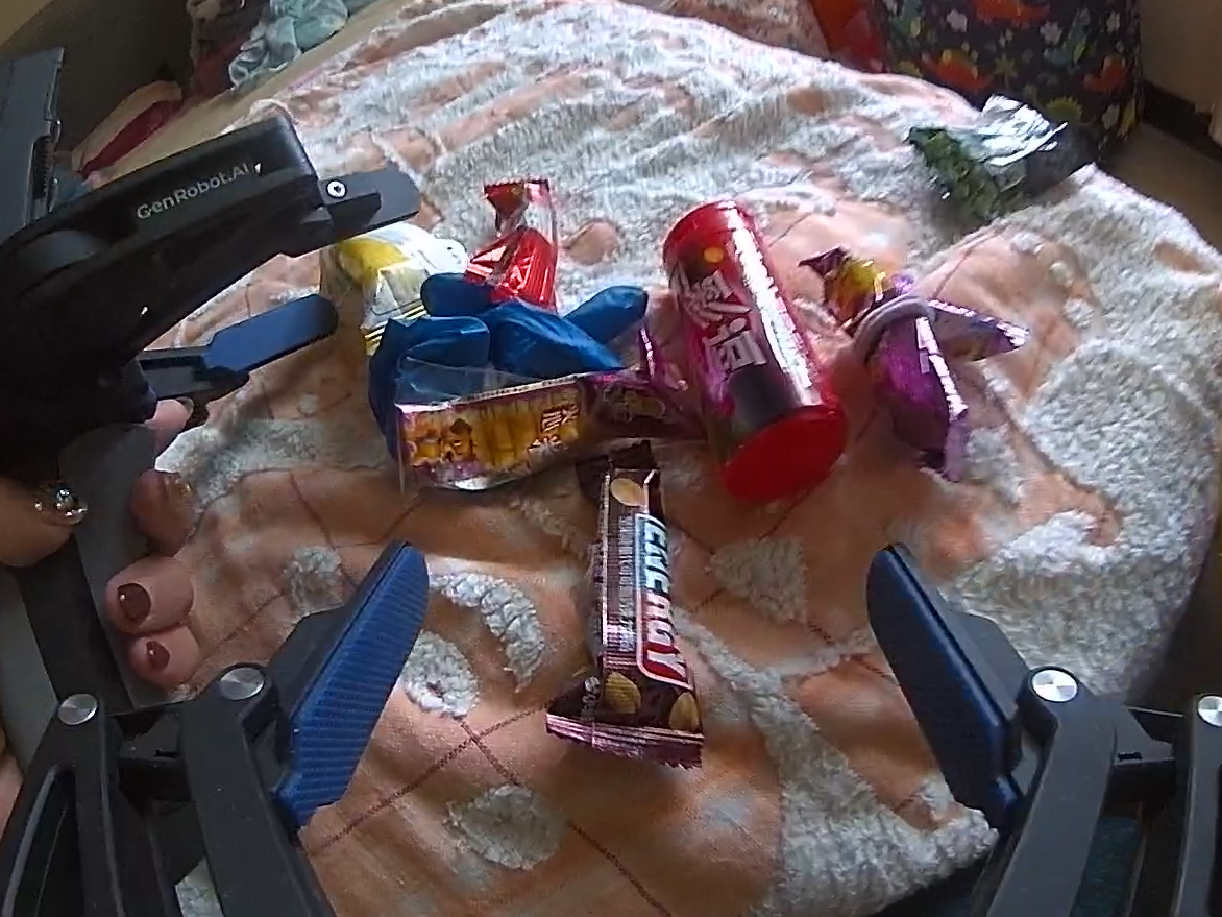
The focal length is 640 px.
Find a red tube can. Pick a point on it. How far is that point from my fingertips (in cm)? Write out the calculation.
Where the fingertips would meet: at (654, 561), depth ≈ 12.9 cm
Red tube can: at (771, 412), depth ≈ 13.7 cm
Forward = object depth − fingertip depth = 13.7 − 12.9 = 0.8 cm
Right of the fingertips ≈ 2.5 cm
Down from the fingertips ≈ -3.0 cm
Distance = √(forward² + right² + down²) = √(0.8² + 2.5² + (-3.0)²) = 4.0 cm
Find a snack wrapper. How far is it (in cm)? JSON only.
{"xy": [632, 704], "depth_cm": 11.8}
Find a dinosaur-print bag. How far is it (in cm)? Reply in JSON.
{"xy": [1044, 31], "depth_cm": 72.9}
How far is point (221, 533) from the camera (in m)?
0.184
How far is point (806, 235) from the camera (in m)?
0.214
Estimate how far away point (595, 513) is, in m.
0.161
